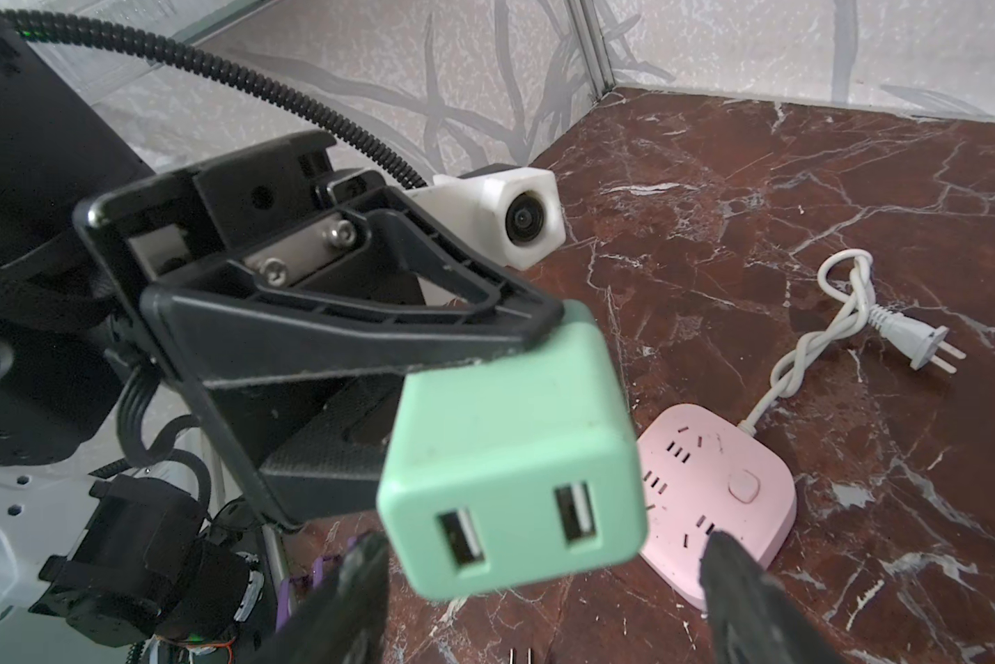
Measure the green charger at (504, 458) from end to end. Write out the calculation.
Real size: about 3.8 cm
Edges: (376, 498), (630, 420)
Apparent size = sqrt((630 - 376)^2 + (498 - 420)^2) = 266 px
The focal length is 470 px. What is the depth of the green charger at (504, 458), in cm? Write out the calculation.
Depth = focal length * real size / apparent size = 470 * 3.8 / 266 = 6.7 cm
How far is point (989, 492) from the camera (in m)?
0.27
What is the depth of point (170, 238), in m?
0.11
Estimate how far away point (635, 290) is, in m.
0.47
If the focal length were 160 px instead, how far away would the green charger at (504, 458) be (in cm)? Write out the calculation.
Depth = focal length * real size / apparent size = 160 * 3.8 / 266 = 2.3 cm
